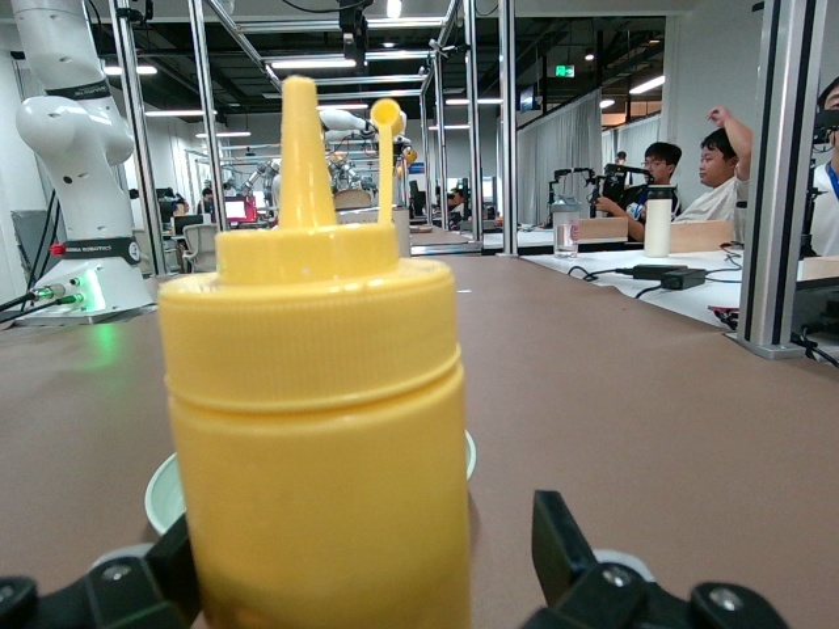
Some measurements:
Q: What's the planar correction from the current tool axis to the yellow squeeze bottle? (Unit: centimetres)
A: 0.9 centimetres left and 6.2 centimetres up, roughly.
